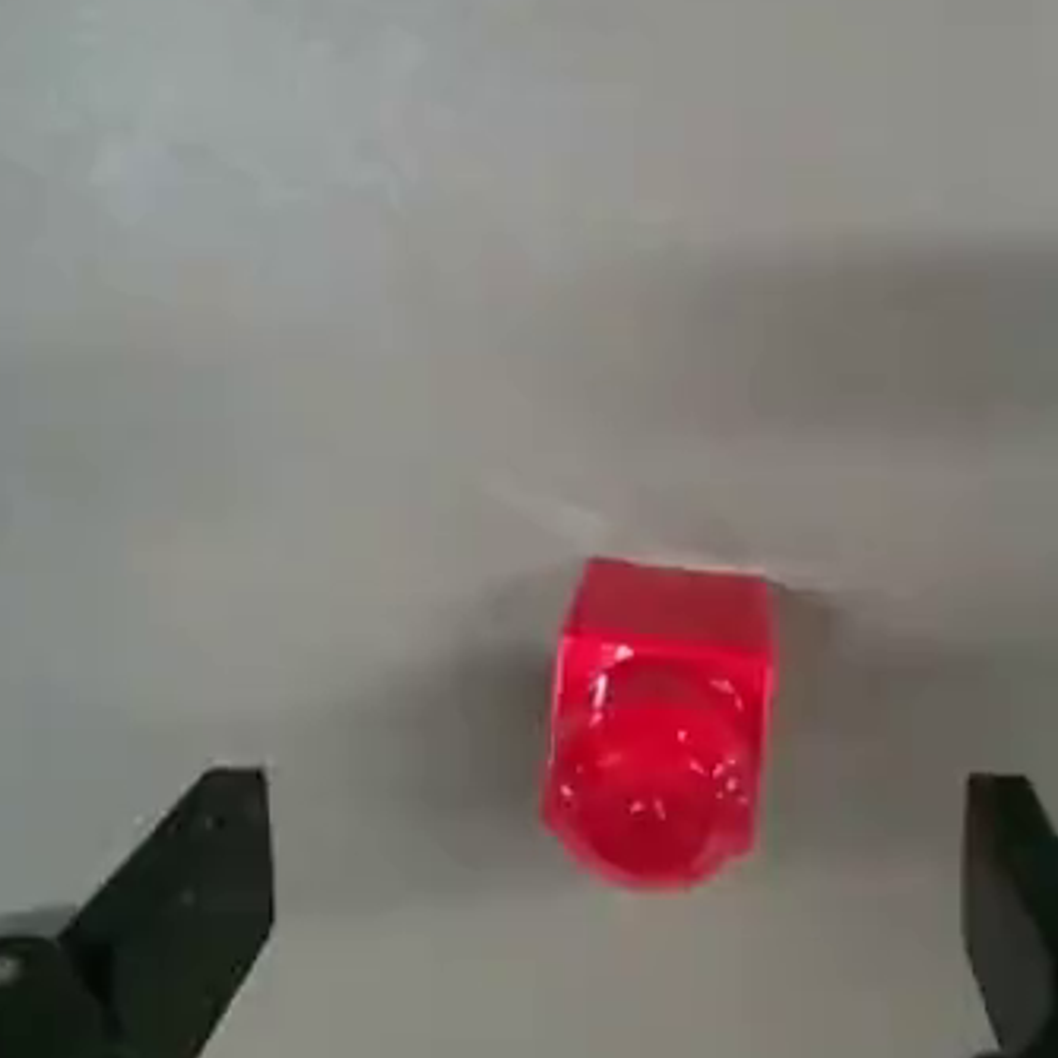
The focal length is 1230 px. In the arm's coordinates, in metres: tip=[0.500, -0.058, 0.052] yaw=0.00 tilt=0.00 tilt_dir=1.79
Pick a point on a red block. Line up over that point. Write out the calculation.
Red block: pixel (663, 717)
Spot straight below the gripper: (627, 780)
Offset right in the picture ~ 0.005 m
Offset up in the picture ~ 0.008 m
Picture right, in the arm's axes = (cos(yaw), sin(yaw)) = (cos(0.00), sin(0.00)) = (1.000, 0.000)
Picture up, in the arm's axes = (-sin(yaw), cos(yaw)) = (0.000, 1.000)
Move = offset right * picture right + offset up * picture up = 0.005 * (1.000, 0.000) + 0.008 * (0.000, 1.000) = (0.005, 0.008) m
New position = tip + move = (0.500, -0.058) + (0.005, 0.008) = (0.505, -0.050) m
Distance to move = sqrt(0.005**2 + 0.008**2) = 0.009 m
Lined up before moving (within 0.02 m)? 0.009 < 0.02, so yes
